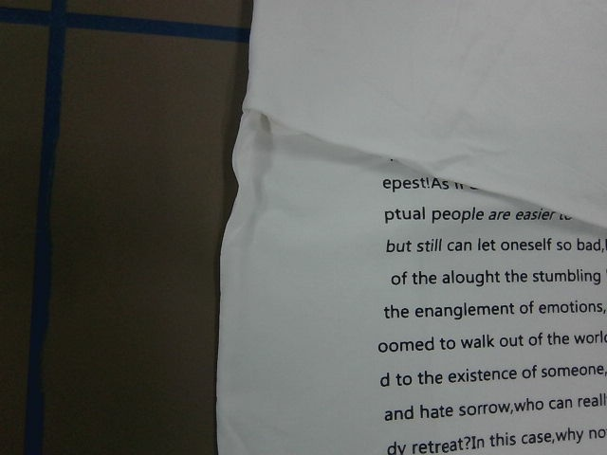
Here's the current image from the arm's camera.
range to pixel (216, 398)	28 cm
pixel (430, 130) z distance from camera	31 cm
pixel (327, 427) range from camera	28 cm
estimated depth of pixel (504, 213)	31 cm
camera-to-pixel (482, 319) distance	31 cm
pixel (195, 295) camera range	28 cm
